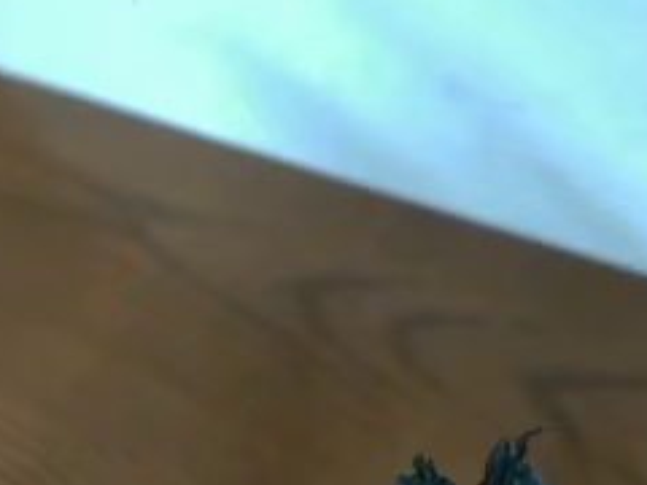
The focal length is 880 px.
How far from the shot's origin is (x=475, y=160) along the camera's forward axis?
22.72 inches

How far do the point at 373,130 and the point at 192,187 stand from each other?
0.207 meters

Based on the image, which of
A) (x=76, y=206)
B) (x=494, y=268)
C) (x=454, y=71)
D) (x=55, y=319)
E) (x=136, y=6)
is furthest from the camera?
(x=76, y=206)

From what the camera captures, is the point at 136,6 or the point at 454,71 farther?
the point at 136,6

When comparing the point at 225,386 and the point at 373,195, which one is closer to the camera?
the point at 225,386

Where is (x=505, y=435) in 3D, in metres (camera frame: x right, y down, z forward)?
(0.115, 0.121, 0.540)

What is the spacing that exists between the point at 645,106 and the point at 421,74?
0.147 meters

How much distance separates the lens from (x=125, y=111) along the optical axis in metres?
0.862

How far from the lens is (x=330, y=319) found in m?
0.639

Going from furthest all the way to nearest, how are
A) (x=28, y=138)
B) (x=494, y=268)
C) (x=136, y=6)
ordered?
(x=28, y=138) > (x=136, y=6) > (x=494, y=268)

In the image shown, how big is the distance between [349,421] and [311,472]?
4.1cm

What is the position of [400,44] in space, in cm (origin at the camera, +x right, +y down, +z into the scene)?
(4.7, -11.9, 52.3)

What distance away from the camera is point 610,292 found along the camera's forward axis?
57.0 cm

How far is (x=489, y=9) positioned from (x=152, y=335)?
0.374 meters

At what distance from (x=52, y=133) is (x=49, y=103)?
0.156 ft

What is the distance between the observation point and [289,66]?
62.0 cm

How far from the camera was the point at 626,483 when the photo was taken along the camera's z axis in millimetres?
494

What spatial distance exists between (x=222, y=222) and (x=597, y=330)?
1.057 ft

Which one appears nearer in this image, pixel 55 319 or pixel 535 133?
pixel 535 133

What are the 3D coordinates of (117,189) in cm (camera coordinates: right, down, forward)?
(-17.7, -4.6, 80.0)

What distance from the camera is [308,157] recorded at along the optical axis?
0.725 m

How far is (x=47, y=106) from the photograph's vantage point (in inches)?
35.86

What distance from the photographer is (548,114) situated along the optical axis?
1.624 feet
